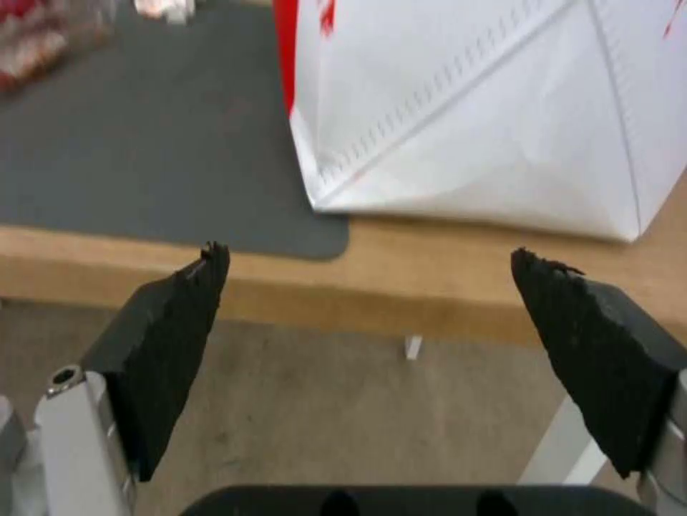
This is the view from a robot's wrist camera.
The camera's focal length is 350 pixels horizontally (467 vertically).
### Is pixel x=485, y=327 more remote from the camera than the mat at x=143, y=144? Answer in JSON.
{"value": false}

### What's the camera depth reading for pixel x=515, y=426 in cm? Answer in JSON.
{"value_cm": 97.6}

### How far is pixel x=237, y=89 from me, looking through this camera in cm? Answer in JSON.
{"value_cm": 30.3}

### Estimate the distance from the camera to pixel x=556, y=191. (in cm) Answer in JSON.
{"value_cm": 18.5}

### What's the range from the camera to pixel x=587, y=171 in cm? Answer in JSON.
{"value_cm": 17.9}

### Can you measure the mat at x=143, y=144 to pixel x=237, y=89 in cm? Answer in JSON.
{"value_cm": 9.8}

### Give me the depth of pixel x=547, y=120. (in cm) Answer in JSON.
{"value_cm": 16.5}

